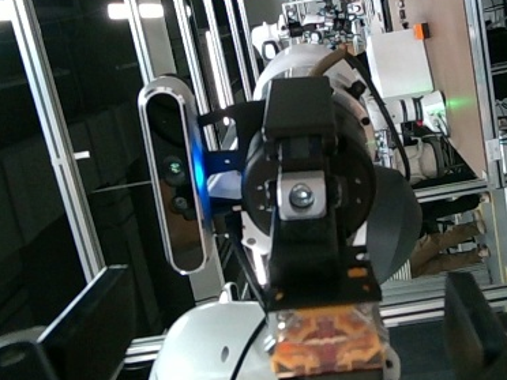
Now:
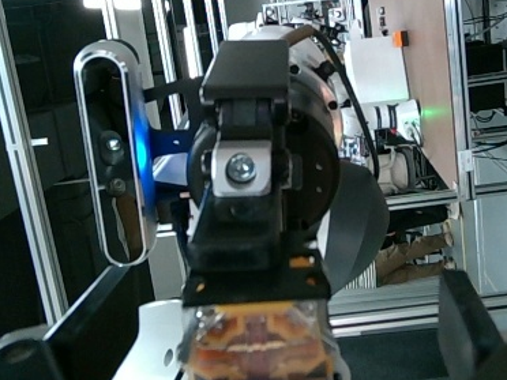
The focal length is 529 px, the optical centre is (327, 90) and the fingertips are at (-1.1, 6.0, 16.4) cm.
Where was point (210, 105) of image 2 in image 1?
[270, 142]
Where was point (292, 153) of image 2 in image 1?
[339, 177]
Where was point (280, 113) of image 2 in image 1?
[329, 147]
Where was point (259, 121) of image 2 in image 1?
[312, 154]
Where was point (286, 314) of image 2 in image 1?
[348, 314]
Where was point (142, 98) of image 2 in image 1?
[197, 125]
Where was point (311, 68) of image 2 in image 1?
[344, 88]
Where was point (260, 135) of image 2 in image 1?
[314, 166]
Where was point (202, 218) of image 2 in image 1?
[274, 239]
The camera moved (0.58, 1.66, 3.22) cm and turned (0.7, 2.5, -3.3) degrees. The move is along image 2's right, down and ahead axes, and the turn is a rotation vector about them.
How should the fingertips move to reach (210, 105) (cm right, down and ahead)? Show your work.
Match in image 1: (270, 142)
Lens distortion: small
Corrected for the turn = (270, 142) rotated by (-0.7, -2.5, 3.3) degrees = (243, 145)
Shift in y = 145 − 105 = 40 px
Pixels from centre = 145 − 90 = 55 px
Depth = (focal length × move down − pixels from centre × move ahead) / shift = (529 × 1.66 − 55 × 3.22) / 40 = (878.14 − 177.1) / 40 = 701.04 / 40 = 17.5 cm
Right of the camera = (x − centre x) × depth / focal length = (210 − 327) × 17.5 / 529 = -3.9 cm
Down from the camera = (y − centre y) × depth / focal length = (105 − 90) × 17.5 / 529 = 0.5 cm
Offset = (right, down, depth) − fingertips = (-3.9, 0.5, 17.5) − (-1.1, 6.0, 16.4) = (-2.8, -5.5, 1.1) cm
If I closed now, would that point be between the fingertips? no
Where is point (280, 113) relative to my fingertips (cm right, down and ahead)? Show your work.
Match in image 1: (329, 147)
Lens distortion: small
Corrected for the turn = (329, 147) rotated by (-0.7, -2.5, 3.3) degrees = (302, 153)
Shift in y = 153 − 113 = 40 px
Pixels from centre = 153 − 90 = 63 px
Depth = (focal length × move down − pixels from centre × move ahead) / shift = (529 × 1.66 − 63 × 3.22) / 40 = (878.14 − 202.86) / 40 = 675.28 / 40 = 16.9 cm
Right of the camera = (x − centre x) × depth / focal length = (280 − 327) × 16.9 / 529 = -1.5 cm
Down from the camera = (y − centre y) × depth / focal length = (113 − 90) × 16.9 / 529 = 0.7 cm
Offset = (right, down, depth) − fingertips = (-1.5, 0.7, 16.9) − (-1.1, 6.0, 16.4) = (-0.4, -5.3, 0.5) cm
If I closed now, would that point be between the fingertips? no
